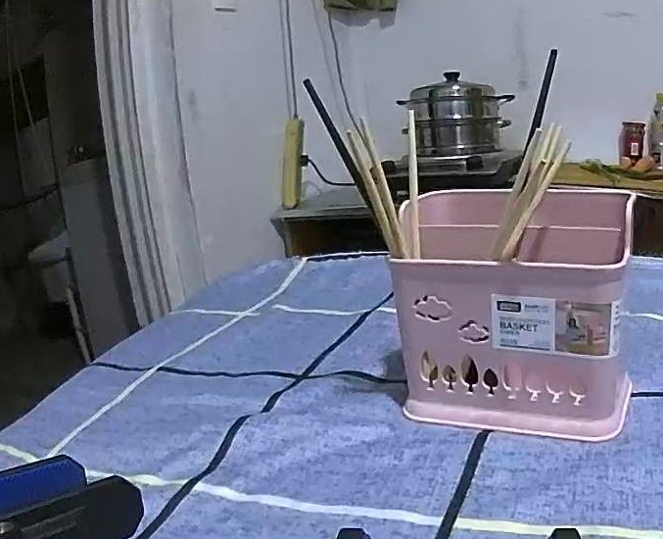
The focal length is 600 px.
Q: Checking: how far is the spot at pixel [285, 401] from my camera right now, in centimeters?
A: 43.8 cm
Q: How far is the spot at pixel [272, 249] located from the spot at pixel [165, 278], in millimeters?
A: 320 mm
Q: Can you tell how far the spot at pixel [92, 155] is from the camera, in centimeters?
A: 191.2 cm
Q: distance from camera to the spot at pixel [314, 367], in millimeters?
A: 498 mm
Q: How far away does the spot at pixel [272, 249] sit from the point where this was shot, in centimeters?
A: 161.1 cm
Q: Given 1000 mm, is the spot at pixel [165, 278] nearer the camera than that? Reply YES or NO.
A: NO
